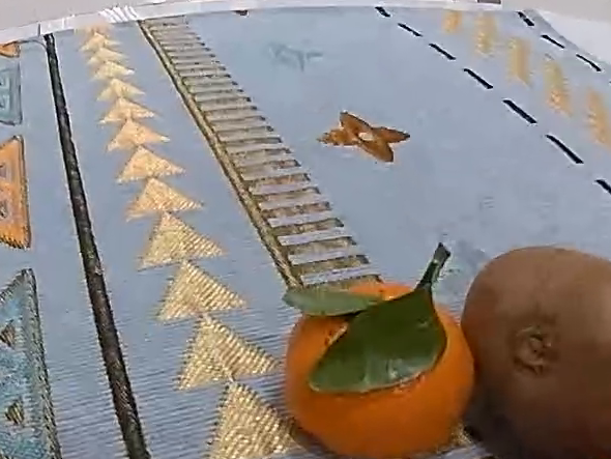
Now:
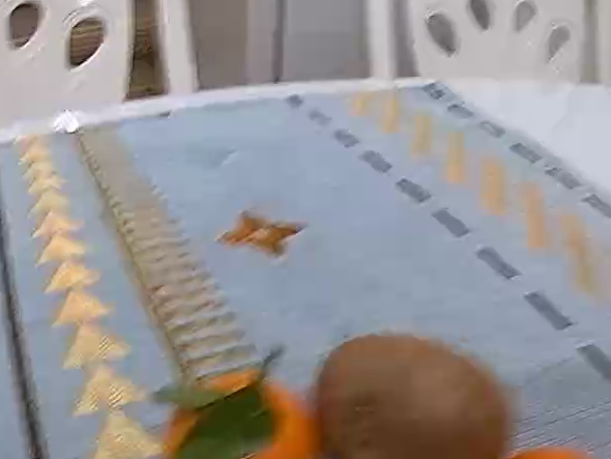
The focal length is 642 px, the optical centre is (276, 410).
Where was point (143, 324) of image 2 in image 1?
[237, 222]
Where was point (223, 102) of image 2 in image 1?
[303, 5]
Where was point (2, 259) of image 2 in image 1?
[64, 146]
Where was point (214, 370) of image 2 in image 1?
[328, 278]
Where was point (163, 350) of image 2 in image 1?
[264, 251]
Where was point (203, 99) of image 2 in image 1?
[282, 2]
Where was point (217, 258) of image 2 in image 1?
[316, 159]
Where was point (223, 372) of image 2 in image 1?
[339, 281]
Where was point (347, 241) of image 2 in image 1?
[458, 155]
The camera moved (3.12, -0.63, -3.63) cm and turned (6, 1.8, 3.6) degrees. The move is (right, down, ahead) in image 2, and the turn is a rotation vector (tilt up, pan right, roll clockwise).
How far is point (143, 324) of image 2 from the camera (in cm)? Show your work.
Match in image 1: (237, 222)
Lens distortion: small
With the camera's turn undone = (237, 222) rotated by (-6, -1.8, -3.6) degrees = (208, 296)
Shift in x = 208 - 143 = 65 px
Pixels from centre = 208 - 276 = -68 px
Depth = (focal length * move right - pixels from centre * move ahead) / shift = (642 * 3.12 - (-68) * (-3.63)) / 65 = (2003.04 - 246.84) / 65 = 1756.2 / 65 = 27.0 cm
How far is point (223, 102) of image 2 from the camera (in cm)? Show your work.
Match in image 1: (303, 5)
Lens distortion: too large to triangulate
Estimated depth ~ 44.8 cm
